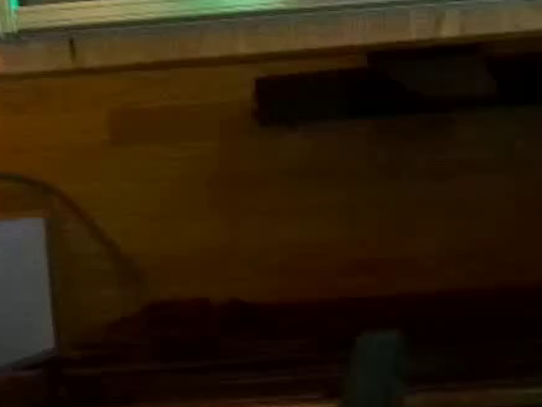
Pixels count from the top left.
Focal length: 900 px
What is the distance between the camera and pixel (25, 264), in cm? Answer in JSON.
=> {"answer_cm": 156.5}
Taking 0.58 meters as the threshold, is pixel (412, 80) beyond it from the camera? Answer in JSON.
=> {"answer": true}
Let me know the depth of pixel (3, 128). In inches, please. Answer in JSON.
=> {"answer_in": 62.2}
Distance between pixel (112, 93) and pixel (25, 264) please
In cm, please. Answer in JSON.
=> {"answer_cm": 30.8}
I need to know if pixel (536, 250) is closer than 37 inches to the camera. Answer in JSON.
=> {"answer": false}
